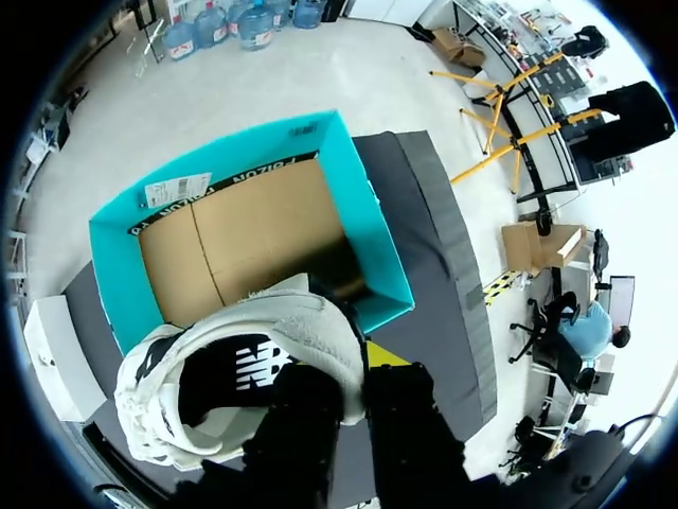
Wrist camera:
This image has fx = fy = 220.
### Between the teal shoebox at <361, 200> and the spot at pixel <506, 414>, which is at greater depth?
the spot at pixel <506, 414>

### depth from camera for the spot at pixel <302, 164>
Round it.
0.4 m

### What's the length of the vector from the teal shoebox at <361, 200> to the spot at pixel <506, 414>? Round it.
3.1 m

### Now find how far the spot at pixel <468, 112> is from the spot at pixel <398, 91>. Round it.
0.7 m

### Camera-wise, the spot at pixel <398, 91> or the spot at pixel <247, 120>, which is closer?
the spot at pixel <247, 120>

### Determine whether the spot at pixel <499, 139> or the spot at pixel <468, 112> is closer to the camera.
the spot at pixel <468, 112>

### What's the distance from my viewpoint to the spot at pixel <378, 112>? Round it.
1.3 m

